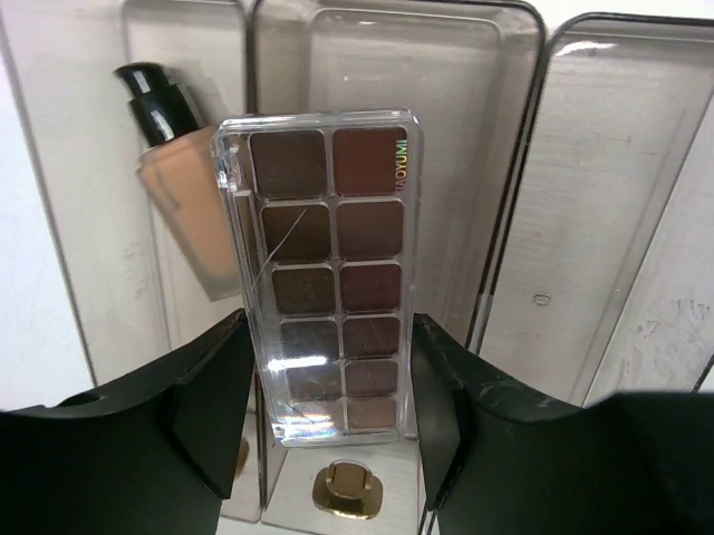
Is the mauve palette @ (329, 284) located at a straight-line distance of at most 2.1 inches from the gripper's fingertips? Answer: yes
Should the beige foundation bottle @ (184, 212) be moved right or left so that it lands in the horizontal middle of the photo? Answer: right
